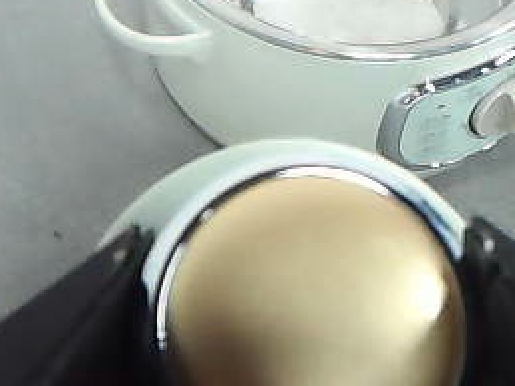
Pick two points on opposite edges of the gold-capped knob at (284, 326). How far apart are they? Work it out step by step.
Actual size ≈ 3.5 cm
Endpoints: (166, 326), (464, 326)
Size in the image = 464 − 166 = 298 px
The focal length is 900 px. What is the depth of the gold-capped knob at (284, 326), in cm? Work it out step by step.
Depth = focal length × actual size ÷ size in the image = 900 × 3.5 ÷ 298 = 10.6 cm
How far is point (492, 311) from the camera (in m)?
0.111
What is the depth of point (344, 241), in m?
0.109
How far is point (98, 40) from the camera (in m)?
0.580
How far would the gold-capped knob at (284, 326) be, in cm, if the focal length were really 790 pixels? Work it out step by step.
Depth = focal length × actual size ÷ size in the image = 790 × 3.5 ÷ 298 = 9.3 cm
